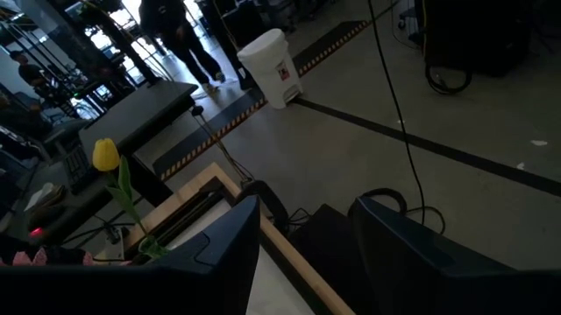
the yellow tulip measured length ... 5 cm.
